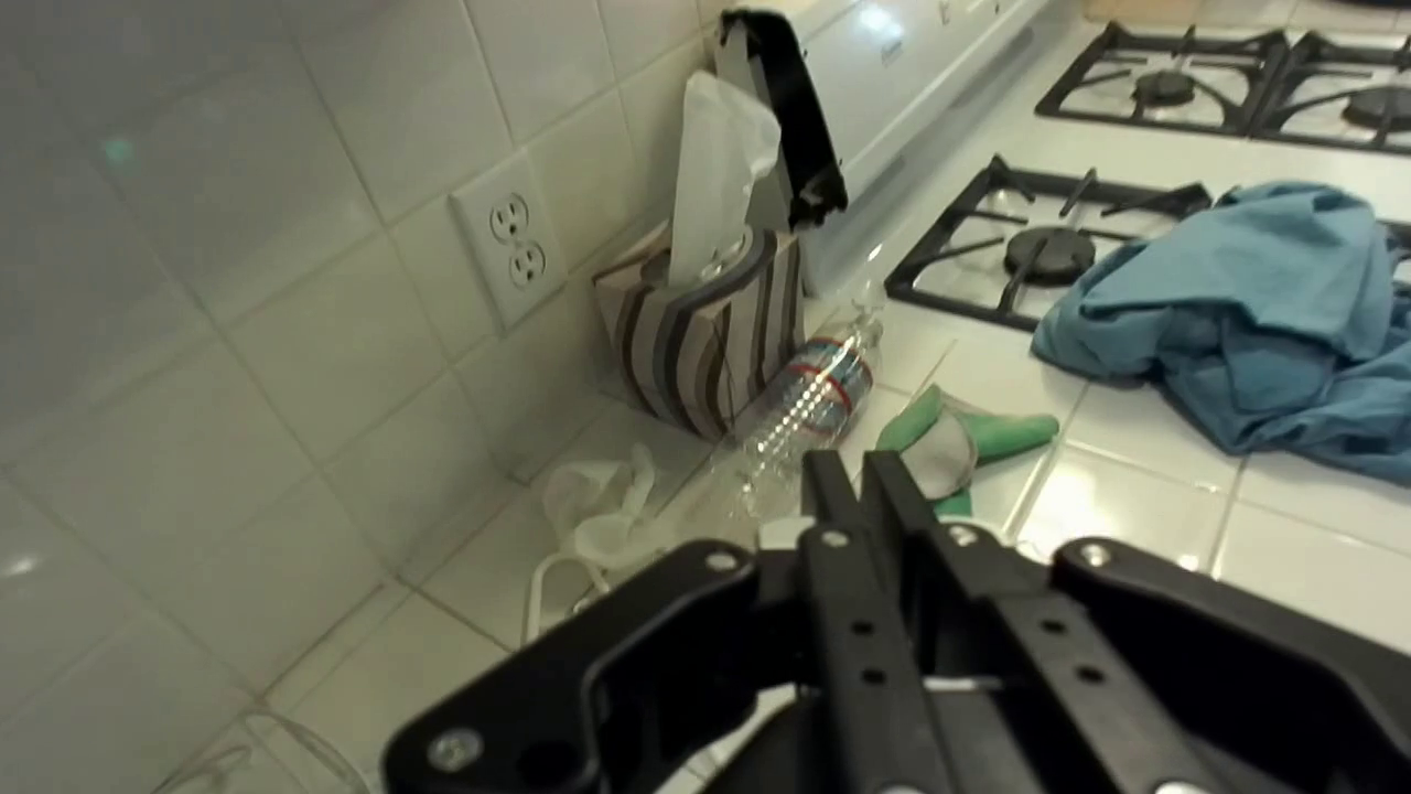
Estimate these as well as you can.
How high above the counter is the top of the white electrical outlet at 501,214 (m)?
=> 0.214m
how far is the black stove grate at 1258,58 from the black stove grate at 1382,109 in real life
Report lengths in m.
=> 0.181m
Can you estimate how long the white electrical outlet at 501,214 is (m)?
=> 0.105m
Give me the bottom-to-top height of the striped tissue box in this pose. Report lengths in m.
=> 0.137m
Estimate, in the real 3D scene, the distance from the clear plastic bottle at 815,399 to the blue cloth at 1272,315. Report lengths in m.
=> 0.314m
